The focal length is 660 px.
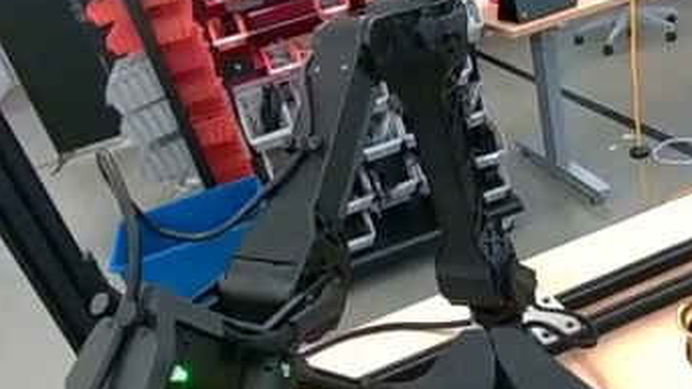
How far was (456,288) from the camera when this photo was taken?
66.0 centimetres

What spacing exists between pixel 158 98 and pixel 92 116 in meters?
2.563

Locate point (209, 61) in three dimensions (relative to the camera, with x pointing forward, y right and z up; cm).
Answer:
(252.3, -49.4, 48.5)

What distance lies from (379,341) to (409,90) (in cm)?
37.1

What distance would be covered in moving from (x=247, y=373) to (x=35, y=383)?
2469 mm

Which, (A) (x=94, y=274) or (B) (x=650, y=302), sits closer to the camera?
(A) (x=94, y=274)

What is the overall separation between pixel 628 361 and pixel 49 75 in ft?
16.211

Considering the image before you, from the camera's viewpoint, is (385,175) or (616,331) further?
(385,175)

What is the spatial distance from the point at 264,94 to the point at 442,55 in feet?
6.207

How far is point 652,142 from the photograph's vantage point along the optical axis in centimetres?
295.7

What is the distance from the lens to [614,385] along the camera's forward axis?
25.23 inches

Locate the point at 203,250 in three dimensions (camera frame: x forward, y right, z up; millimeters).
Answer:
(2261, -473, -192)

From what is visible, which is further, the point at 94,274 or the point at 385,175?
the point at 385,175

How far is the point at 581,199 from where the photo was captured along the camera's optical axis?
103.23 inches

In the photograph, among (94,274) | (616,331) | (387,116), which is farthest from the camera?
(387,116)

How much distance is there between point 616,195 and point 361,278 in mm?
1122

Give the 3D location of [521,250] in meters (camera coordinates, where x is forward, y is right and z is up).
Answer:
(2.438, 0.675, -0.213)

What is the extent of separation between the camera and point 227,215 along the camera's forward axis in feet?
8.420

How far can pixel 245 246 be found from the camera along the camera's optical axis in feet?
1.417

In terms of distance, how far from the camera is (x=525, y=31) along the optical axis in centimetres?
225.2

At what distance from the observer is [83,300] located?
0.550 metres

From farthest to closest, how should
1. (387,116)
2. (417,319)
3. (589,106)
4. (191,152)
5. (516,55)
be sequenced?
(516,55) → (589,106) → (191,152) → (387,116) → (417,319)

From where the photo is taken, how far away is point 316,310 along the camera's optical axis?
0.393 meters
